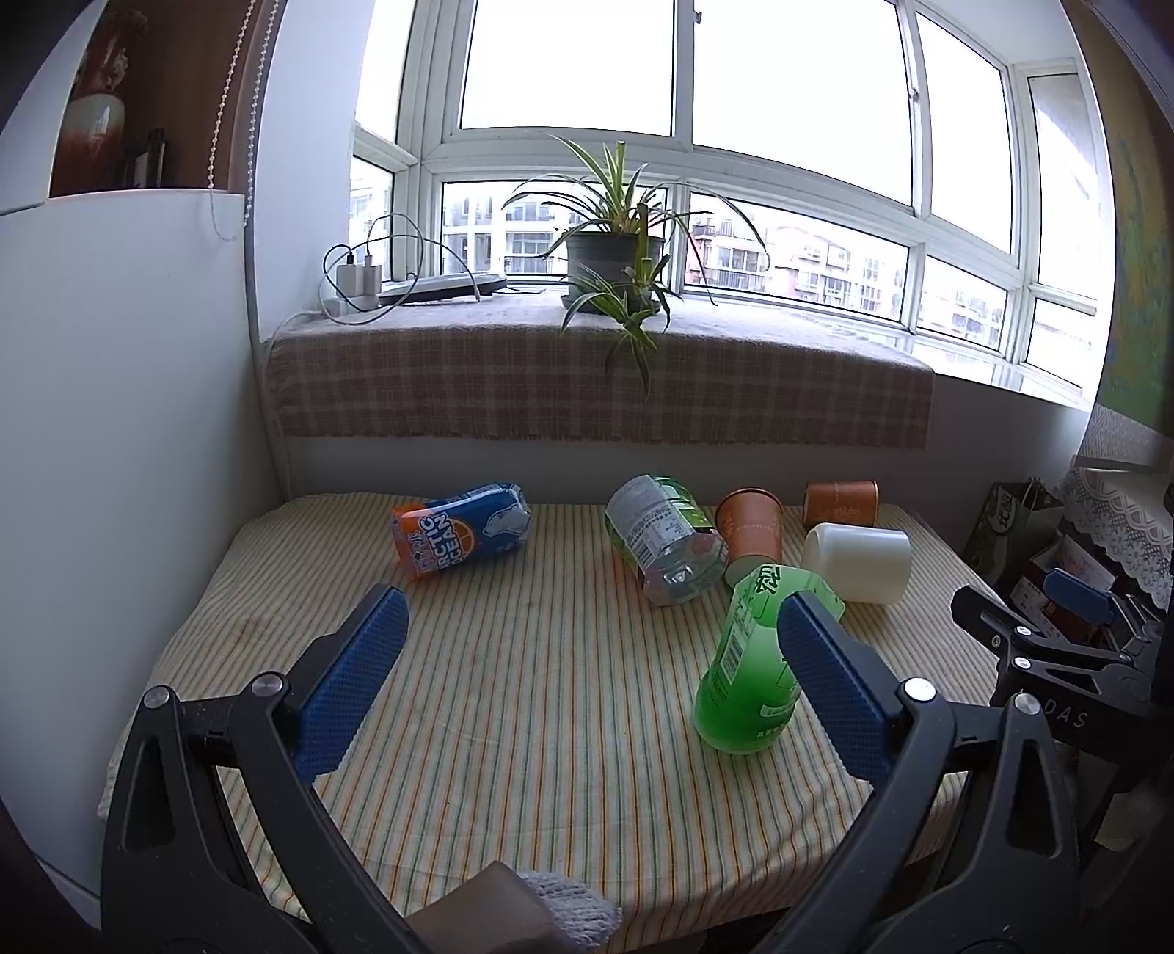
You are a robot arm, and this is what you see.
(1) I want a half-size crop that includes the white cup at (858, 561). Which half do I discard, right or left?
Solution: left
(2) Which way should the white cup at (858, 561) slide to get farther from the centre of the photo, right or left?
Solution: right
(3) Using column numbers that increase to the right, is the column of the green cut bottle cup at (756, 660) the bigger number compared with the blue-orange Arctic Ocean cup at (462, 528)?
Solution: yes
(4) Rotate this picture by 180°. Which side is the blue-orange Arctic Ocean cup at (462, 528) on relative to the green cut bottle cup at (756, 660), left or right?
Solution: right
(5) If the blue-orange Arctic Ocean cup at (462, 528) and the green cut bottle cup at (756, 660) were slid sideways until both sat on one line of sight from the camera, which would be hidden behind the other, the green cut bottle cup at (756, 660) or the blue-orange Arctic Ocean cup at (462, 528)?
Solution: the blue-orange Arctic Ocean cup
